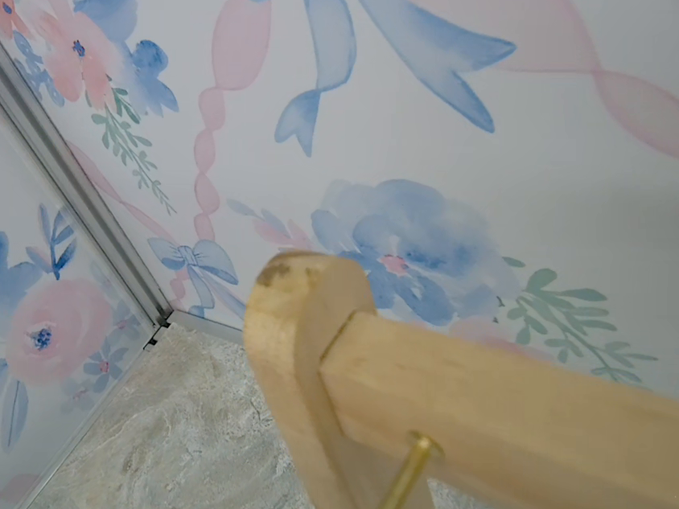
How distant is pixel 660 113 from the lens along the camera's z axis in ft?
0.93

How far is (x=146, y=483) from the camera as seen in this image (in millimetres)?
516

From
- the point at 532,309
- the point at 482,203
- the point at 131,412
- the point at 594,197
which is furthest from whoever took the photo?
the point at 131,412

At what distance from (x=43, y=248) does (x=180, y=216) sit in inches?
7.34

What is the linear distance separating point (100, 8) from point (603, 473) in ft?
1.47

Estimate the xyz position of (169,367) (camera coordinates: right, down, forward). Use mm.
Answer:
(-209, 128, 625)

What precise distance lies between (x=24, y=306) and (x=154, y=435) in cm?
21.1

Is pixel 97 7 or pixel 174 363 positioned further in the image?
pixel 174 363

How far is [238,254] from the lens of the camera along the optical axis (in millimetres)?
545

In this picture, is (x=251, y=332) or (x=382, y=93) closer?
(x=251, y=332)

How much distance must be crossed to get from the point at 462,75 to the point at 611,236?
119 millimetres

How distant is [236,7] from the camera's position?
35.0 centimetres

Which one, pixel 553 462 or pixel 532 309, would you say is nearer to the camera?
pixel 553 462

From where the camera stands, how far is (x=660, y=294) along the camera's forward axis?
0.35 m

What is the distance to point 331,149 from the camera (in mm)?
392

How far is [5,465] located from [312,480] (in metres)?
0.64

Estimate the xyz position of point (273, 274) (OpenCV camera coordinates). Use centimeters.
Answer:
(-1.3, 0.4, 9.7)

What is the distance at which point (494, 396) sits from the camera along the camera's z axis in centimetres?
8.6

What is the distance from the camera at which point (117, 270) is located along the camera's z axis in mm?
677

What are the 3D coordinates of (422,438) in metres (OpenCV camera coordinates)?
(0.013, 0.029, 0.093)

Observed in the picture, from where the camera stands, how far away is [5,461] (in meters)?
0.58

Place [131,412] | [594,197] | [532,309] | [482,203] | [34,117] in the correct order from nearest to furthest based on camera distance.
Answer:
[594,197] < [482,203] < [532,309] < [34,117] < [131,412]
